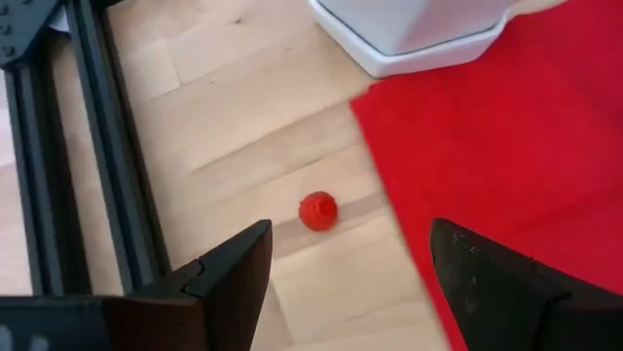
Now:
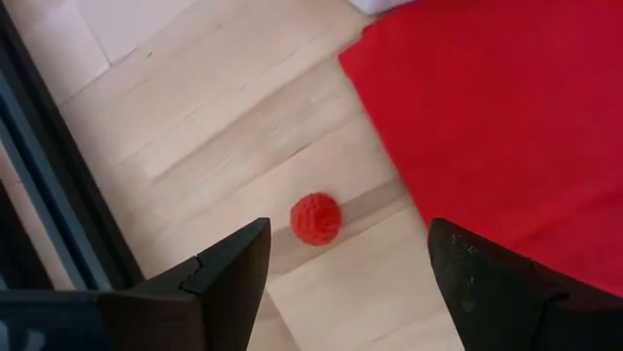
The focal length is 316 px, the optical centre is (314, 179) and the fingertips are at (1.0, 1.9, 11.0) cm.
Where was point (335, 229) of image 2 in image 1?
[333, 221]
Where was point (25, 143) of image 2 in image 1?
[109, 135]
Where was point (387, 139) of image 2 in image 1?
[380, 164]
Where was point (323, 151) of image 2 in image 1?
[330, 165]
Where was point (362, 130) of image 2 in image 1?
[362, 153]
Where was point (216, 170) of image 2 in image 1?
[244, 169]
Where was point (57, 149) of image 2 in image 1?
[127, 139]
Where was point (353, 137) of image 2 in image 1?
[354, 158]
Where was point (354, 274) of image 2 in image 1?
[343, 261]
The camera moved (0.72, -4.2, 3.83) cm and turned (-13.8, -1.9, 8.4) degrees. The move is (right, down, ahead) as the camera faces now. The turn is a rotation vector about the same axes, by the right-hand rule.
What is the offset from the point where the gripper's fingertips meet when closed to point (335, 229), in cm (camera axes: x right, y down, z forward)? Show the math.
In image 1: (333, 221)
Lens distortion: small
With the camera's turn undone = (333, 221) rotated by (13.8, 1.9, -8.4) degrees = (344, 141)
Parallax in y = 141 - 229 = -88 px
Pixels from centre = 141 - 179 = -38 px
Depth = (focal length * move down - pixels from centre * move ahead) / parallax = (316 * (-4.2) - (-38) * 3.83) / (-88) = (-1327.2 - (-145.54)) / (-88) = -1181.66 / (-88) = 13.4 cm
Right of the camera = (x - centre x) * depth / focal length = (335 - 314) * 13.4 / 316 = 0.9 cm
Down from the camera = (y - centre y) * depth / focal length = (229 - 179) * 13.4 / 316 = 2.1 cm
Offset = (right, down, depth) - fingertips = (0.9, 2.1, 13.4) - (1.0, 1.9, 11.0) = (-0.1, 0.2, 2.4) cm
If I closed now, would that point be between the fingertips? no
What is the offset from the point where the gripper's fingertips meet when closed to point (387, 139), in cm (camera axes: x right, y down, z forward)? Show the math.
In image 1: (380, 164)
Lens distortion: small
With the camera's turn undone = (380, 164) rotated by (13.8, 1.9, -8.4) degrees = (385, 74)
Parallax in y = 74 - 139 = -65 px
Pixels from centre = 74 - 179 = -105 px
Depth = (focal length * move down - pixels from centre * move ahead) / parallax = (316 * (-4.2) - (-105) * 3.83) / (-65) = (-1327.2 - (-402.15)) / (-65) = -925.05 / (-65) = 14.2 cm
Right of the camera = (x - centre x) * depth / focal length = (387 - 314) * 14.2 / 316 = 3.3 cm
Down from the camera = (y - centre y) * depth / focal length = (139 - 179) * 14.2 / 316 = -1.8 cm
Offset = (right, down, depth) - fingertips = (3.3, -1.8, 14.2) - (1.0, 1.9, 11.0) = (2.3, -3.7, 3.2) cm
If I closed now, would that point be between the fingertips? no
